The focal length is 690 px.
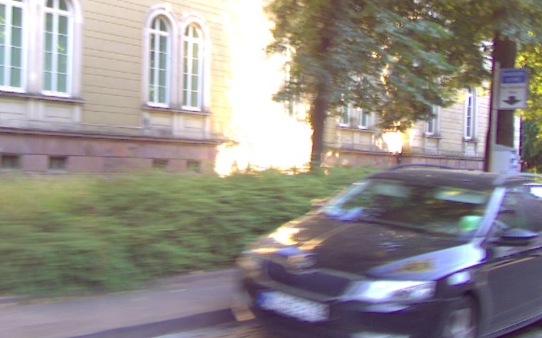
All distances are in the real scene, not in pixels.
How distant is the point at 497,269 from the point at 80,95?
17.9 metres

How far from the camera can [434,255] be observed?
207 inches

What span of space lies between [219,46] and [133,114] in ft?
17.1

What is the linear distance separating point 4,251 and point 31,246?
0.90 feet

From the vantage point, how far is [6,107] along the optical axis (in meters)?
19.5

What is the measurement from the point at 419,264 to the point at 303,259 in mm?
785

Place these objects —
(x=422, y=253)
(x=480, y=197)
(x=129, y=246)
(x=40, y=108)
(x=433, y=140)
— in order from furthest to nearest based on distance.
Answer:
(x=433, y=140) → (x=40, y=108) → (x=129, y=246) → (x=480, y=197) → (x=422, y=253)

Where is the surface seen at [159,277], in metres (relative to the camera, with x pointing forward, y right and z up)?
(6.77, -1.10, -1.04)

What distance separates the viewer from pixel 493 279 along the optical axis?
18.7 feet

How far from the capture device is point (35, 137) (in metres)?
20.2

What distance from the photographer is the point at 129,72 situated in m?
23.4

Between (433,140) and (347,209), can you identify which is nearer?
(347,209)

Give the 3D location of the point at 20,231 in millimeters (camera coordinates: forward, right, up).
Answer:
(6318, -2378, -577)

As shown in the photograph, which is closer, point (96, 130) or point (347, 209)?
point (347, 209)

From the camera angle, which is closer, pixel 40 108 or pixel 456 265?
pixel 456 265

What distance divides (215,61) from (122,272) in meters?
21.1

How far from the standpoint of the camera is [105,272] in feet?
20.5

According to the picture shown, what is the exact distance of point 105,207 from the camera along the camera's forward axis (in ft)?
24.7

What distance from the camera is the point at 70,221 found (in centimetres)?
699

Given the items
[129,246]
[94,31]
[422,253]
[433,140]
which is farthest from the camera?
[433,140]

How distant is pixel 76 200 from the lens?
24.7ft

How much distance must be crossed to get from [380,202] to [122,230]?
267cm

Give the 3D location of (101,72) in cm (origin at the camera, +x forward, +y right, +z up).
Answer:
(2242, -557, 310)
